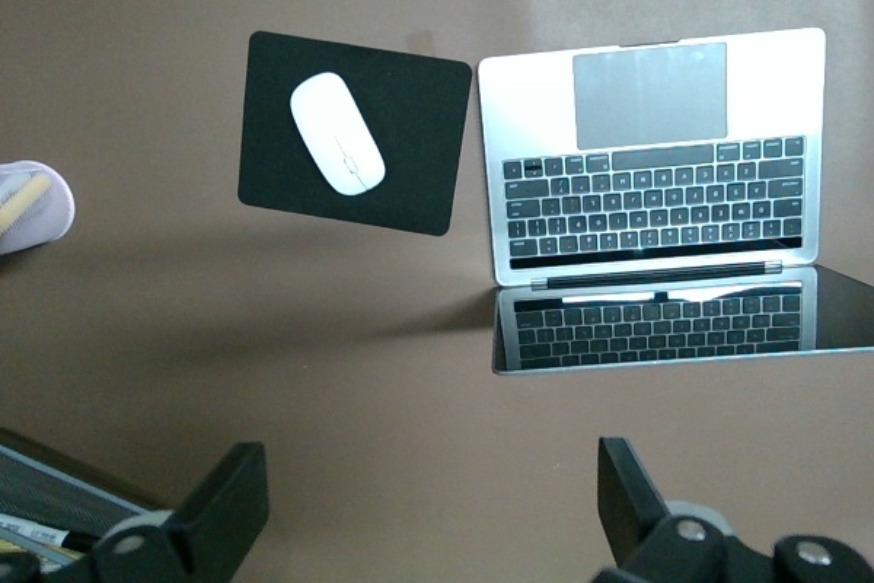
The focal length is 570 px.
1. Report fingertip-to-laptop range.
41.2 cm.
